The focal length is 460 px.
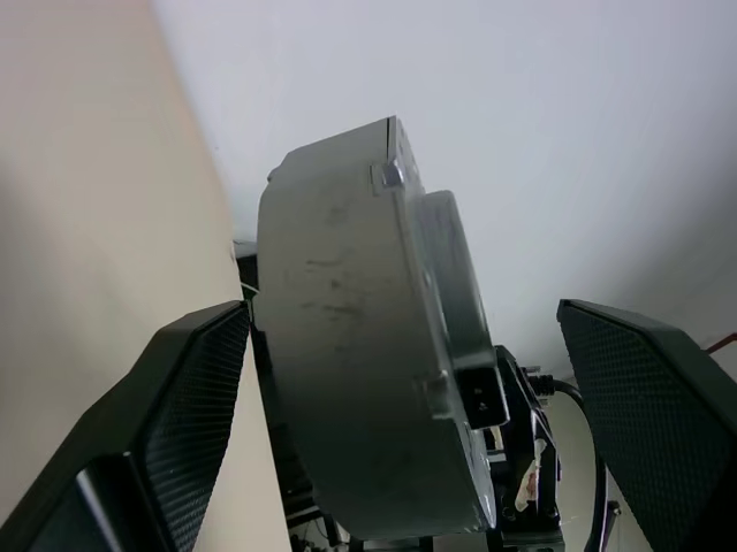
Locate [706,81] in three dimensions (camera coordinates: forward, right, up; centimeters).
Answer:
(81.7, 61.7, 36.1)

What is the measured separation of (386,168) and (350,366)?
37 mm

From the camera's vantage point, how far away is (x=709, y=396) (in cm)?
6.1

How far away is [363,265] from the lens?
0.261ft

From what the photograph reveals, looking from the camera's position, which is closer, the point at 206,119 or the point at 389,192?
the point at 389,192

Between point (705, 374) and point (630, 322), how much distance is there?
15mm

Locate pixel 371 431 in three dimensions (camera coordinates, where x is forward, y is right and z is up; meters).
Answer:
(0.080, 0.000, -0.027)

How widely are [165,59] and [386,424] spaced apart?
630mm

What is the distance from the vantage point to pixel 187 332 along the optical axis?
0.246 feet

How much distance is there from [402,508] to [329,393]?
0.029 metres

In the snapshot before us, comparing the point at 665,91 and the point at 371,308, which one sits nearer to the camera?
the point at 371,308

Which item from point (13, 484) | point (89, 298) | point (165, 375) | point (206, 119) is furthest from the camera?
point (206, 119)

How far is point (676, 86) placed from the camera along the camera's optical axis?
2.667 ft

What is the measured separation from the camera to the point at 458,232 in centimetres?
9.6

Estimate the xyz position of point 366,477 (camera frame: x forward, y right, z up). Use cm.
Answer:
(8.4, 0.0, -3.7)

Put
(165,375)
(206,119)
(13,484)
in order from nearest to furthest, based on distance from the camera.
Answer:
1. (165,375)
2. (13,484)
3. (206,119)

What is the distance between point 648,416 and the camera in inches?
2.86

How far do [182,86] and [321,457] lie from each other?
2.264ft

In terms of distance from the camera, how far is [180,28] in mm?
575

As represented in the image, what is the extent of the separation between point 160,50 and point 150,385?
61.6 centimetres

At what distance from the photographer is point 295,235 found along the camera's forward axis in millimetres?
85

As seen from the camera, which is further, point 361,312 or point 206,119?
point 206,119

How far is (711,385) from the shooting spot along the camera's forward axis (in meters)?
0.063
